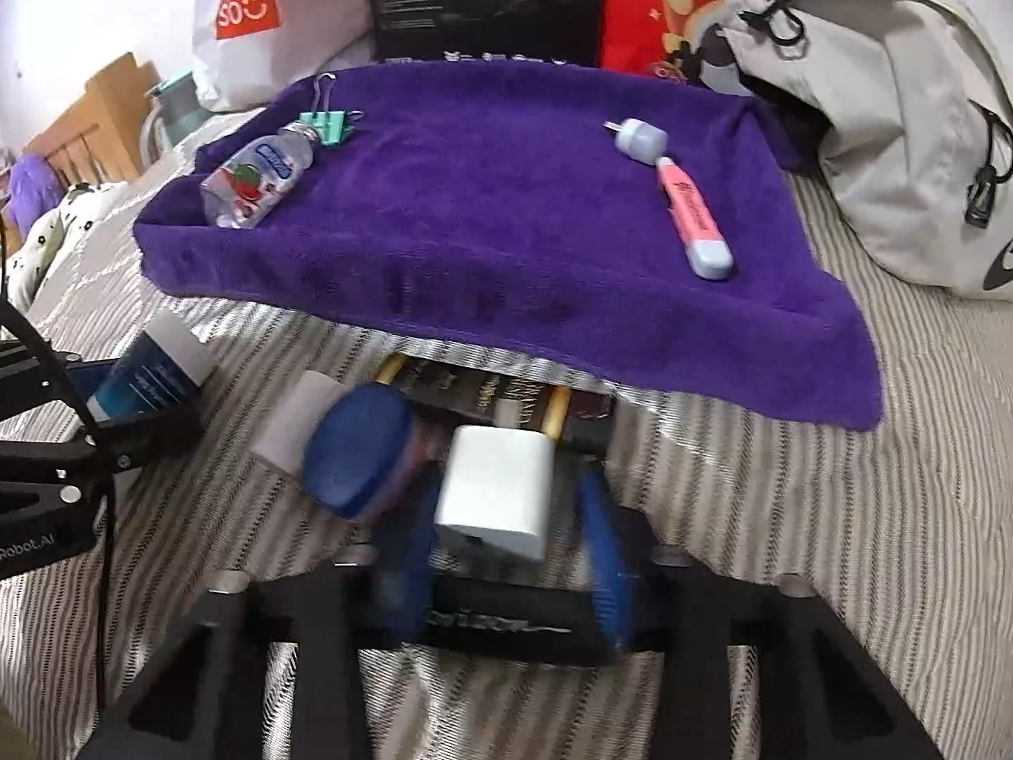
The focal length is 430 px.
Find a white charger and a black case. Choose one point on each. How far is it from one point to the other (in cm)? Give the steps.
White charger: at (495, 489), depth ≈ 9.9 cm
Black case: at (505, 616), depth ≈ 9.3 cm
Difference across the image ≈ 3.2 cm
Depth difference = 9.9 - 9.3 = 0.6 cm
Straight-line distance = √(difference across the image² + depth difference²) = √(3.2² + 0.6²) = 3.3 cm
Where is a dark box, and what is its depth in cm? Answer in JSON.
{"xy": [492, 392], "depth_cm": 13.2}
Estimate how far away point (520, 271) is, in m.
0.124
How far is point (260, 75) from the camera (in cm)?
29.2
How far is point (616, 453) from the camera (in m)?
0.130
